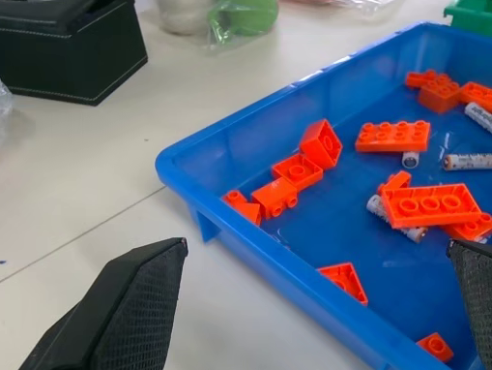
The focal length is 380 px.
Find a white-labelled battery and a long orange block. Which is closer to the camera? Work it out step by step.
White-labelled battery: at (415, 234), depth ≈ 25.6 cm
Long orange block: at (404, 136), depth ≈ 31.3 cm
Comparison: 25.6 < 31.3
Closer to the camera: white-labelled battery
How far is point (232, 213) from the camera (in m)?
0.211
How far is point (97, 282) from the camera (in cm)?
7.3
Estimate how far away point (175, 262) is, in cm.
9.4
